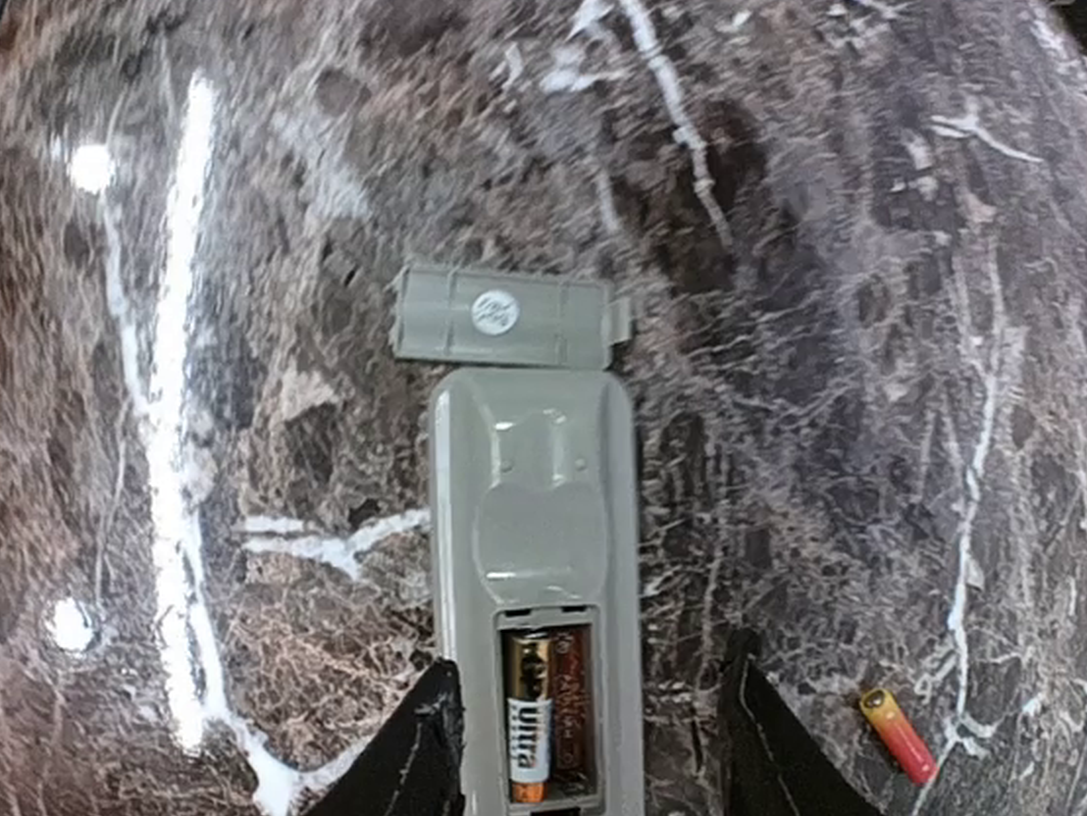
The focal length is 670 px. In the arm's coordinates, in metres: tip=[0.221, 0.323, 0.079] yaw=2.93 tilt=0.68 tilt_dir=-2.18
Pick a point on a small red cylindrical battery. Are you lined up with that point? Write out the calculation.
Small red cylindrical battery: at (878, 705)
Spot straight below the gripper: (525, 621)
Gap right in the picture ≈ 0.111 m
Gap up in the picture ≈ -0.044 m
Picture right, in the arm's axes = (cos(yaw), sin(yaw)) = (cos(2.93), sin(2.93)) = (-0.978, 0.210)
Picture up, in the arm's axes = (-sin(yaw), cos(yaw)) = (-0.210, -0.978)
Move = gap right · picture right + gap up · picture up = 0.111 · (-0.978, 0.210) + (-0.044) · (-0.210, -0.978) = (-0.099, 0.066) m
Target = tip + move = (0.221, 0.323) + (-0.099, 0.066) = (0.122, 0.389) m
Distance to move = √((-0.099)² + 0.066²) = 0.119 m
Lined up (within 0.02 m)? 0.119 ≥ 0.02, so no
